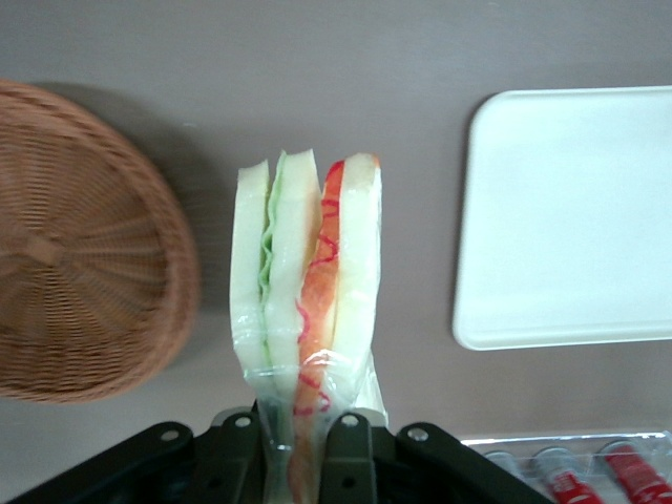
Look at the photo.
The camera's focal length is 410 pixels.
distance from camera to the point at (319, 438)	11.6cm
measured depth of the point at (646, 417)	51.5cm
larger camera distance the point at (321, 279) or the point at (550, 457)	the point at (550, 457)
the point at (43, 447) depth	48.5cm
